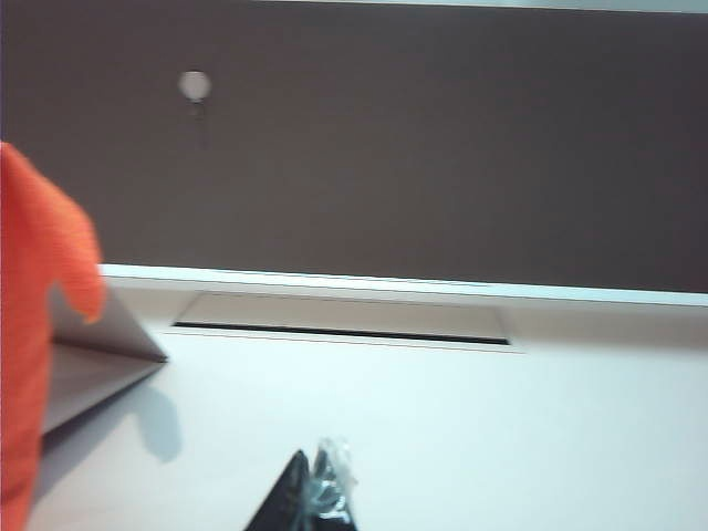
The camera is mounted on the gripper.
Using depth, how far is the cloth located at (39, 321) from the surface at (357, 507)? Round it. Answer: 0.23 m
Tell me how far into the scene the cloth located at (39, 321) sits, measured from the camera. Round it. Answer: 0.32 m
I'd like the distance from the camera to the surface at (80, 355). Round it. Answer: 0.48 m
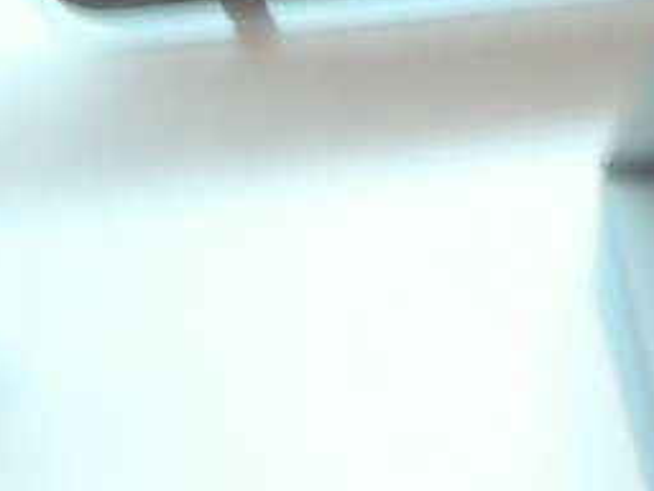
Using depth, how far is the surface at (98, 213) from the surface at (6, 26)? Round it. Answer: 0.18 m
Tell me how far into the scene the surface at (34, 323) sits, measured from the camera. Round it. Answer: 0.50 m
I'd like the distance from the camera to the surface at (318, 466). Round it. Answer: 0.43 m
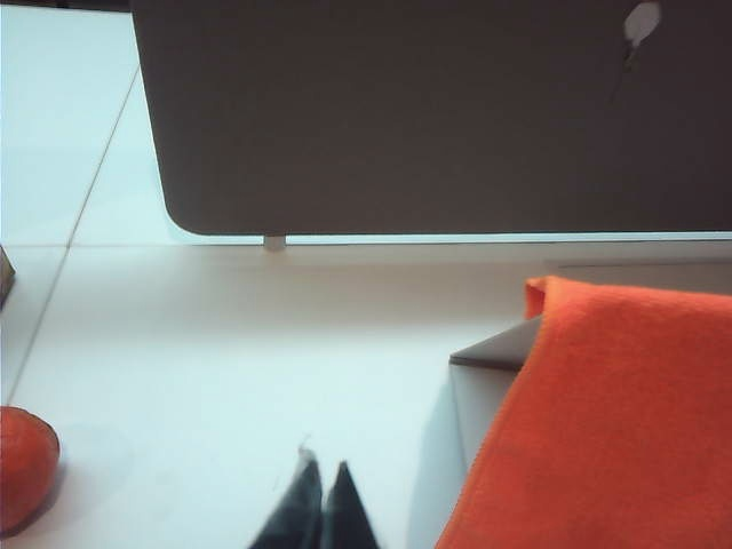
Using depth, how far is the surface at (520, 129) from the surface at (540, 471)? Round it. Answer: 0.35 m
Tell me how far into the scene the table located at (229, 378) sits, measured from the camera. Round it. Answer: 0.43 m
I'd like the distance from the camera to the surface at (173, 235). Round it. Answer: 0.55 m
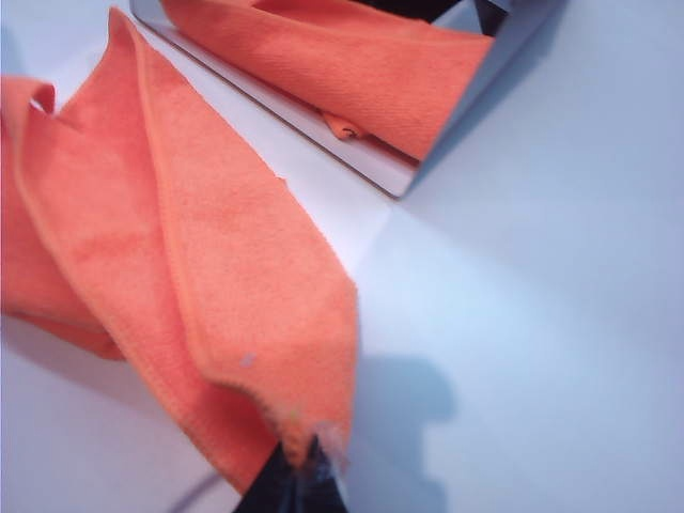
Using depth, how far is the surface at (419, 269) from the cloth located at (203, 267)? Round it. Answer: 0.12 m
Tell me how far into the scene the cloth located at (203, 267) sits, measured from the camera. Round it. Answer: 0.17 m
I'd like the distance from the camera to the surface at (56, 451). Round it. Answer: 0.21 m
